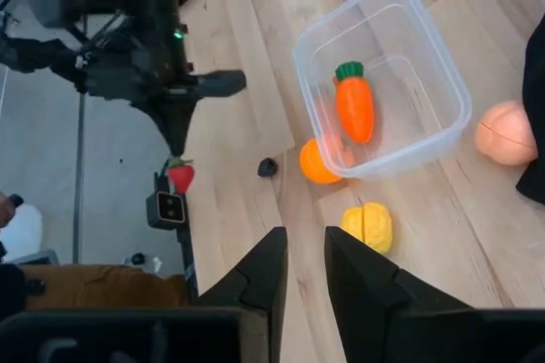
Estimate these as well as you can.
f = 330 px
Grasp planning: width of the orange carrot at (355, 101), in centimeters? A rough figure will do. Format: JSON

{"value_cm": 4}

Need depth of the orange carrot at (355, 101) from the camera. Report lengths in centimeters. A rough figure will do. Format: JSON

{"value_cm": 34}

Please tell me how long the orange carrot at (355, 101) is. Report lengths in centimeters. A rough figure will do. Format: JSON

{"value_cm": 9}

